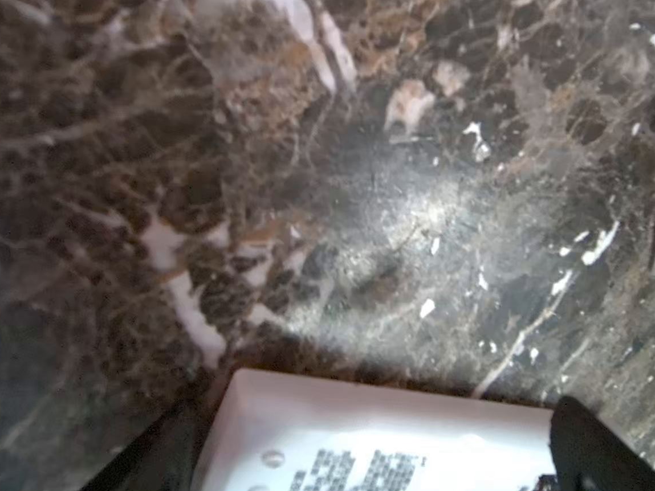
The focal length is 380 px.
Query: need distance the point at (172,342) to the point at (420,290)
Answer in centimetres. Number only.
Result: 6.9
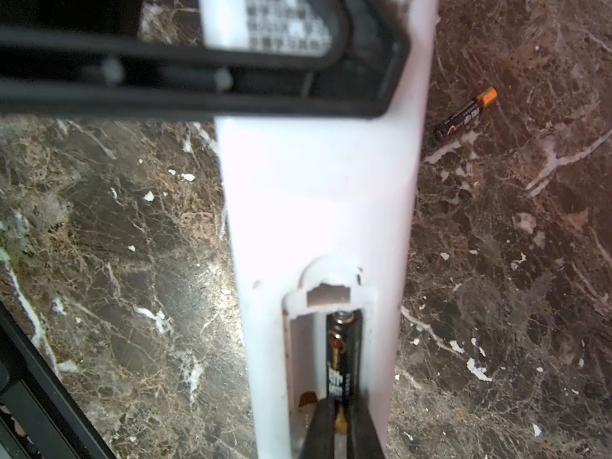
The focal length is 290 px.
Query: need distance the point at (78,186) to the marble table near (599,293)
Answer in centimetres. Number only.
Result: 37.4
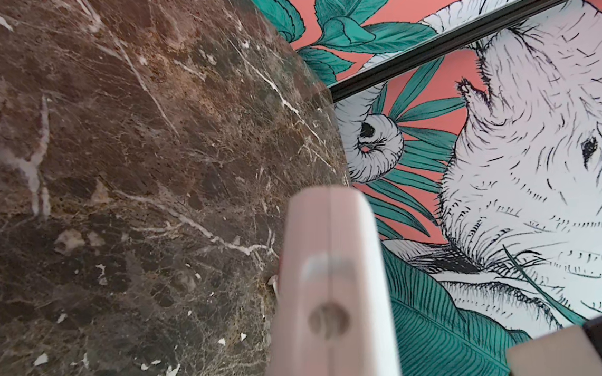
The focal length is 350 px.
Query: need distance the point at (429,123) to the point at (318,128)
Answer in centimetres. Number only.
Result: 29.5
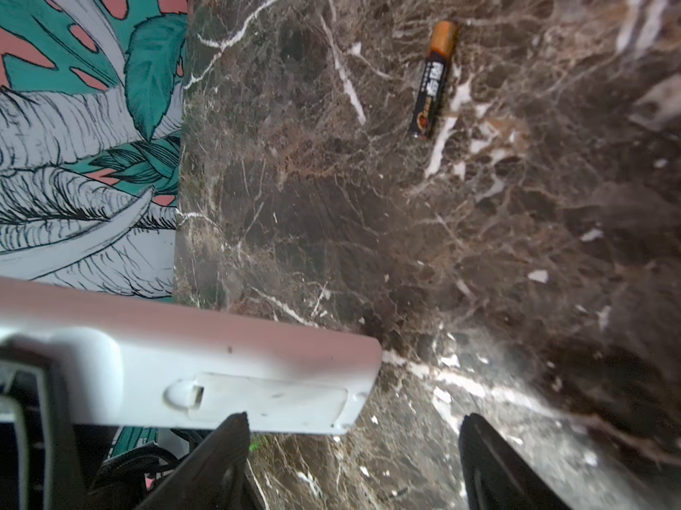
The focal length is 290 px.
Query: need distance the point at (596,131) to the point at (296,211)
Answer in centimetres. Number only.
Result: 17.3
